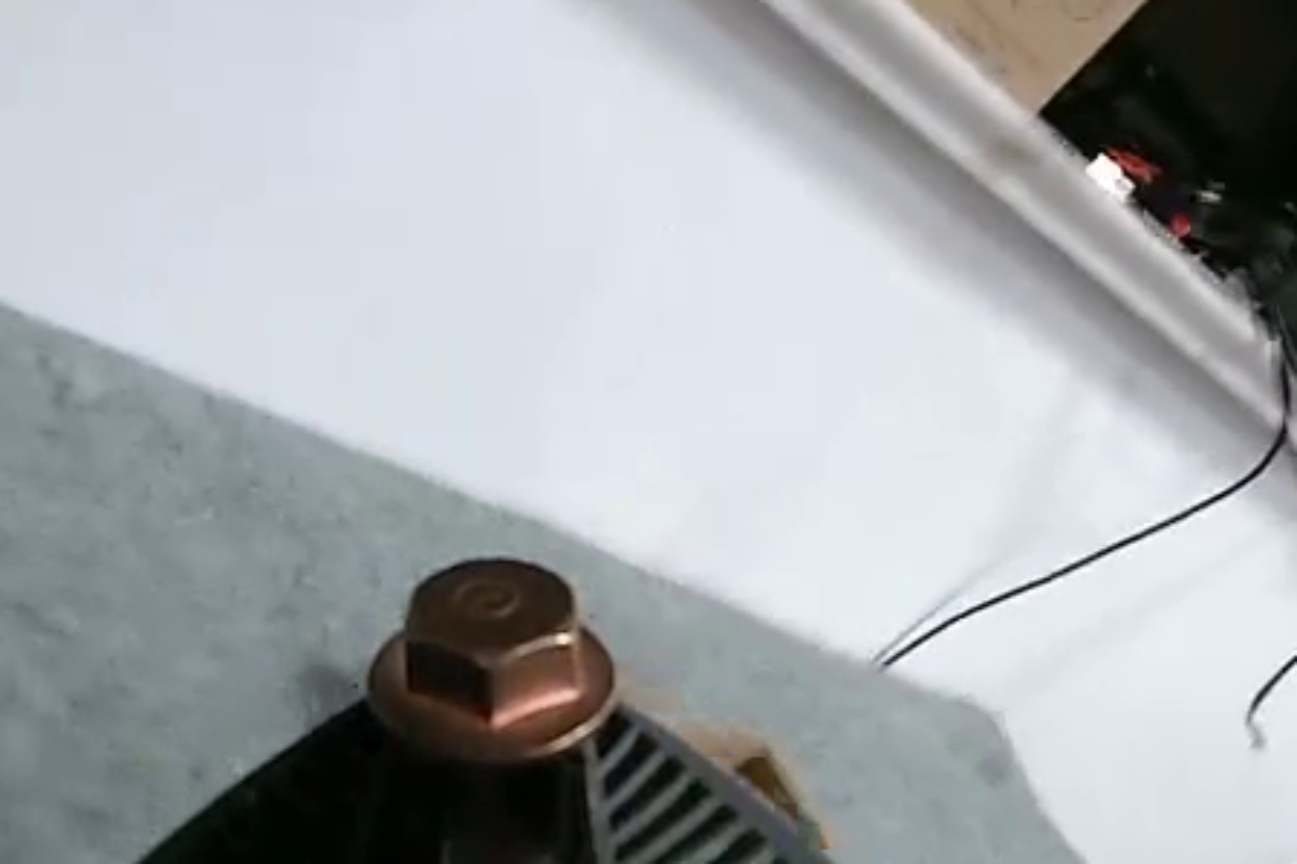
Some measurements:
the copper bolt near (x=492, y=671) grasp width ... 2.2 centimetres
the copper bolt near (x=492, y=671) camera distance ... 11.3 centimetres
